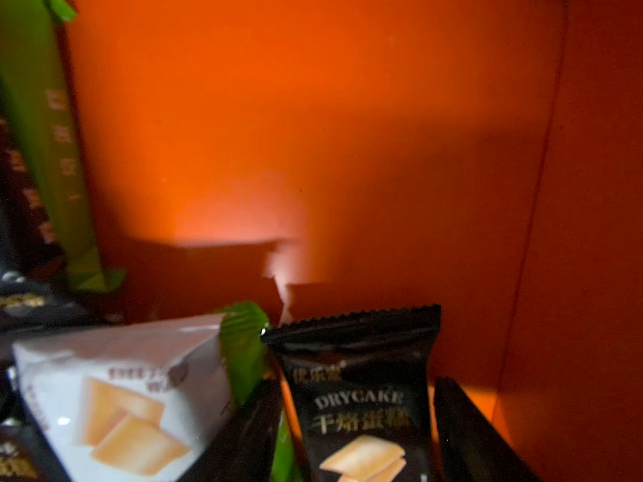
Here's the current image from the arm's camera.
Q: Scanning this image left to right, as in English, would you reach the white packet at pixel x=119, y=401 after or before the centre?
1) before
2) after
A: 1
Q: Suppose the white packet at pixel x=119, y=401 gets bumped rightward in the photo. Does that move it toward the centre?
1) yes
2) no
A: 1
